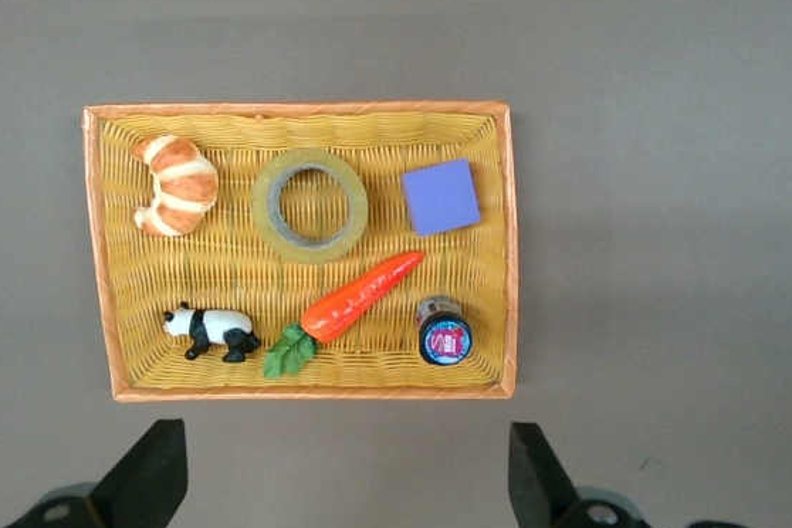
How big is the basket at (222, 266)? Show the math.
Physical size ≈ 39.7 cm
Opposite edges: (94, 253), (515, 248)
Size in pixels = √((515 − 94)² + (253 − 248)²) = 421 px
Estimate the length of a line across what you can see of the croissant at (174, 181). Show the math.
Physical size ≈ 9.4 cm
Opposite edges: (173, 136), (177, 234)
Size in pixels = √((177 − 173)² + (234 − 136)²) = 98 px
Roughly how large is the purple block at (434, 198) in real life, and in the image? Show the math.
Physical size ≈ 6.4 cm
Opposite edges: (407, 205), (475, 189)
Size in pixels = √((475 − 407)² + (205 − 189)²) = 70 px
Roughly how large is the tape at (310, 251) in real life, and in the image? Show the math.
Physical size ≈ 11.7 cm
Opposite edges: (267, 163), (351, 248)
Size in pixels = √((351 − 267)² + (248 − 163)²) = 120 px
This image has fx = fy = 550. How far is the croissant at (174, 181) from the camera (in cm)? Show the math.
Distance = focal length × physical size / size in pixels = 550 × 9.4 / 98 = 52.8 cm
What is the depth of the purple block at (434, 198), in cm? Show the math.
Distance = focal length × physical size / size in pixels = 550 × 6.4 / 70 = 50.3 cm
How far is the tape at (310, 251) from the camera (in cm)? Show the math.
Distance = focal length × physical size / size in pixels = 550 × 11.7 / 120 = 53.6 cm
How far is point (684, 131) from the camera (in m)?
0.57
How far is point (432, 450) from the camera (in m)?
0.61
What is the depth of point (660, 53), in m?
0.56
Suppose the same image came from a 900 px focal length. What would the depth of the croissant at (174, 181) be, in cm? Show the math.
Distance = focal length × physical size / size in pixels = 900 × 9.4 / 98 = 86.3 cm
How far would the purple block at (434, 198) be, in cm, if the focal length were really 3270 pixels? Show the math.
Distance = focal length × physical size / size in pixels = 3270 × 6.4 / 70 = 299.0 cm
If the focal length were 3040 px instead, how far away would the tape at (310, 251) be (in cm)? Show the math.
Distance = focal length × physical size / size in pixels = 3040 × 11.7 / 120 = 296.4 cm
